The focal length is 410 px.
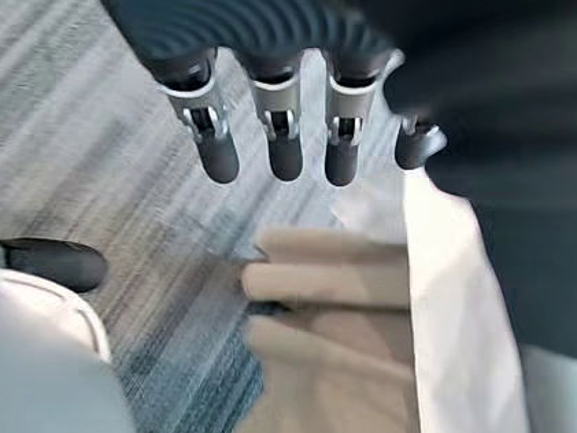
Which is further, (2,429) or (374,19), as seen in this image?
(2,429)

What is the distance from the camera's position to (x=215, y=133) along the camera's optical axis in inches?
5.81

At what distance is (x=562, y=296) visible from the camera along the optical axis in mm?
64

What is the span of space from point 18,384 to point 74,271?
1.265ft

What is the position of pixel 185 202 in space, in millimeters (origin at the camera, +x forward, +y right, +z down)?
(621, -151, -20)

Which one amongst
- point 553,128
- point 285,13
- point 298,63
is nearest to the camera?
point 553,128

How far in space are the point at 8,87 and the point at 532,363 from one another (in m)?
0.646

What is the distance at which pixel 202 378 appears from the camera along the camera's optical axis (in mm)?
603

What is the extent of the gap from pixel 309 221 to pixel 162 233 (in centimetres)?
24.5

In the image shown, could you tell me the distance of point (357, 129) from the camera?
6.15 inches

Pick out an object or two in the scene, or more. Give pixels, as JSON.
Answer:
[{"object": "beige bed skirt", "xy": [325, 291]}]

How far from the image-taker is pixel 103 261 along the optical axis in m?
0.557

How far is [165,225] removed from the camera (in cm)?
60.6

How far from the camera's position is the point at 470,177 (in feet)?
0.209

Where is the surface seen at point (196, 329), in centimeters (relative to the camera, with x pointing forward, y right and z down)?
(60.7, -13.4, 16.6)

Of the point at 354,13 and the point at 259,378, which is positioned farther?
the point at 259,378

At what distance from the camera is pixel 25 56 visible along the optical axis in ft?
1.842

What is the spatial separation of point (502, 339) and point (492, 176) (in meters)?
0.181
